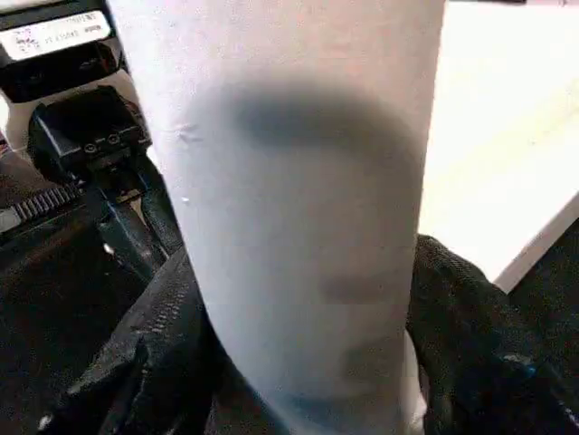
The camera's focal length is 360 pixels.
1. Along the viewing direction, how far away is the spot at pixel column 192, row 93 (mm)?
46 millimeters
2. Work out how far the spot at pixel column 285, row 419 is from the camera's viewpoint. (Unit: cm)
7.4 centimeters
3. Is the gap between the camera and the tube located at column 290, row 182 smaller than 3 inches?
yes
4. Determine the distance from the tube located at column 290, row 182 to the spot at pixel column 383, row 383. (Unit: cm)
4.8 centimeters
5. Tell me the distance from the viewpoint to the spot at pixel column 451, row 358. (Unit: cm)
6.5 centimeters
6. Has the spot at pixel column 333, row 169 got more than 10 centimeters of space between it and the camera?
no
